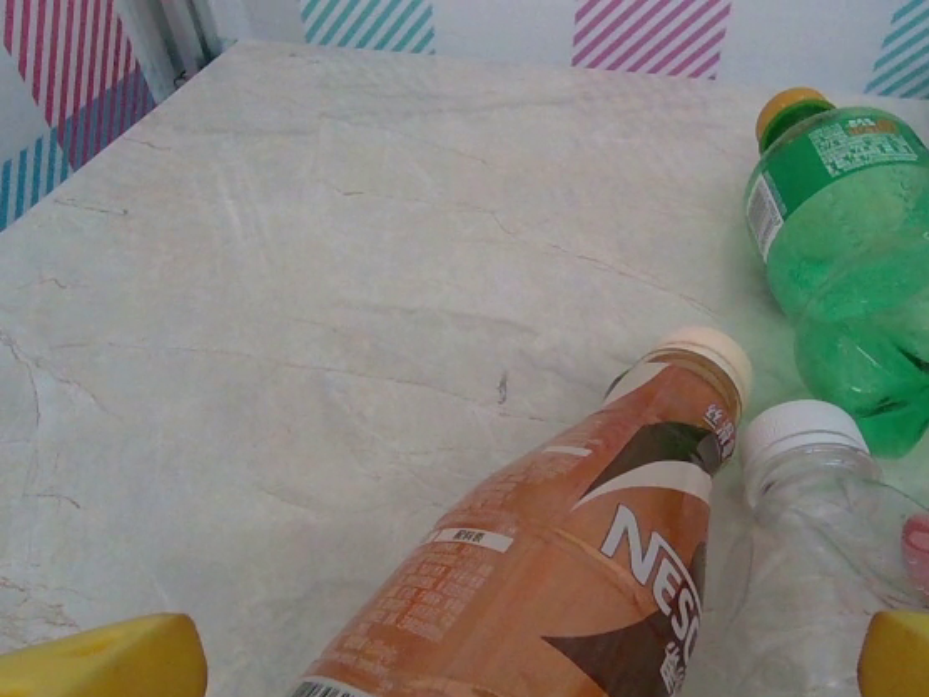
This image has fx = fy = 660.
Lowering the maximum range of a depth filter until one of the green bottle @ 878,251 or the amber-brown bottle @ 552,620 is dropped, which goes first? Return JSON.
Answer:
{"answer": "the green bottle"}
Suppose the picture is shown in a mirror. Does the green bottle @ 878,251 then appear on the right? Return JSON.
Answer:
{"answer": "no"}
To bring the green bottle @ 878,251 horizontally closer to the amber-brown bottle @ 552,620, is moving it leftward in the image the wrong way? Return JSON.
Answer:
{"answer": "no"}
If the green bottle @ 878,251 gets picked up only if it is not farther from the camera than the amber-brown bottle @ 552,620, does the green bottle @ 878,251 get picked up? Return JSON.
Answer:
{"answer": "no"}
